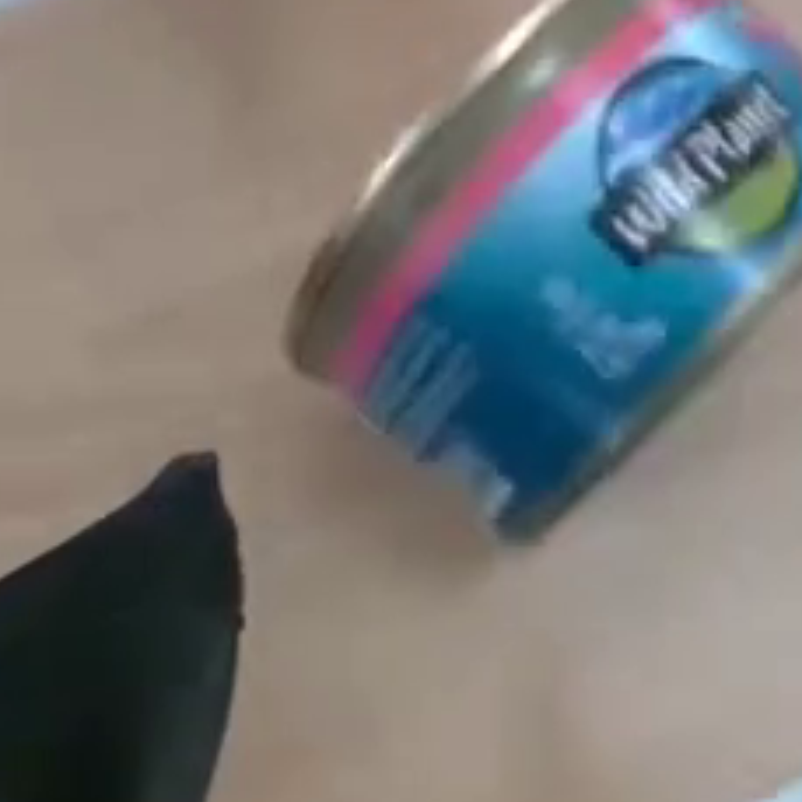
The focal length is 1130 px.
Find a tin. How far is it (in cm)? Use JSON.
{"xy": [593, 215], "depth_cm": 13.0}
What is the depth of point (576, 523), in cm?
19.5
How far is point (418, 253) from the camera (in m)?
0.14
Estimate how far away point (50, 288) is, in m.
0.21
